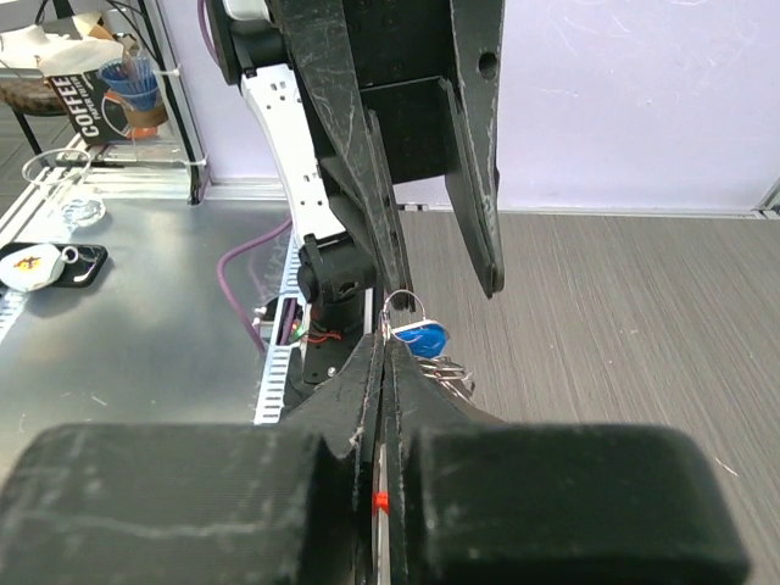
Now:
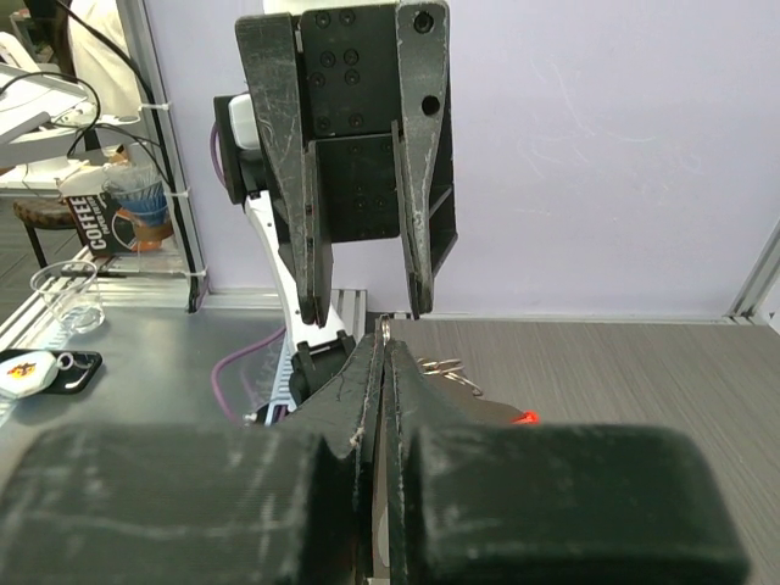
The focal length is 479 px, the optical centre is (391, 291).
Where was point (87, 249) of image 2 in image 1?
[79, 136]
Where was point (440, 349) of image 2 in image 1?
[452, 243]
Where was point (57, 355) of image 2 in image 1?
[62, 248]
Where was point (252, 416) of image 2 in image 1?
[262, 309]
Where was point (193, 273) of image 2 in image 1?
[192, 162]
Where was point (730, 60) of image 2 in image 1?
out of view
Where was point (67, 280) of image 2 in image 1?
[63, 171]
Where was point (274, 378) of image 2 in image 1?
[283, 271]
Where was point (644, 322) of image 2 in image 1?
[667, 216]
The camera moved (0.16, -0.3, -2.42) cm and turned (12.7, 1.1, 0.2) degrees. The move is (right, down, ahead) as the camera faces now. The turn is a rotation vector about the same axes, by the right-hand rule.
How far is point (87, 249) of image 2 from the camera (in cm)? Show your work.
In image 1: (79, 136)
Lens distortion: small
With the camera's turn undone = (79, 136) rotated by (-12.7, -1.1, -0.2) degrees = (80, 247)
Disparity in x = 80 - 87 = -7 px, too small to triangulate
Depth: about 97.4 cm
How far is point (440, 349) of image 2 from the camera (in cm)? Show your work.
In image 1: (452, 243)
Lens distortion: small
With the camera's turn undone = (452, 243) rotated by (-12.7, -1.1, -0.2) degrees = (443, 349)
Disparity in x = 443 - 440 = 3 px, too small to triangulate
Depth: about 75.8 cm
